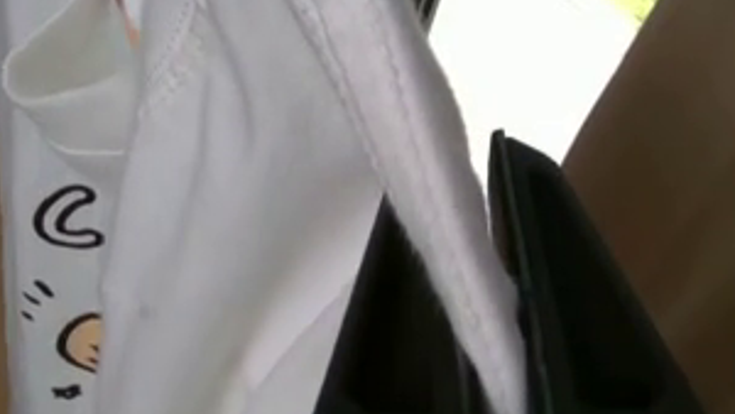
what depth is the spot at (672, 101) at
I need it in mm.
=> Looking through the camera, the spot at (672, 101) is about 721 mm away.
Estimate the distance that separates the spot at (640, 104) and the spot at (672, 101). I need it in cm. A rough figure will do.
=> Measured in 3D, the distance from the spot at (640, 104) to the spot at (672, 101) is 4 cm.
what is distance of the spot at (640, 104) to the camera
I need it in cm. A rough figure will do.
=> The spot at (640, 104) appears at a camera distance of 75 cm.
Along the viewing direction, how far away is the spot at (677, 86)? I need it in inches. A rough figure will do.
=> The spot at (677, 86) appears at a camera distance of 28 in.
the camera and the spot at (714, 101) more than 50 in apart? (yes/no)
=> No
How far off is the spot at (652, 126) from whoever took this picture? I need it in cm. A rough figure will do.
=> The depth of the spot at (652, 126) is 75 cm.
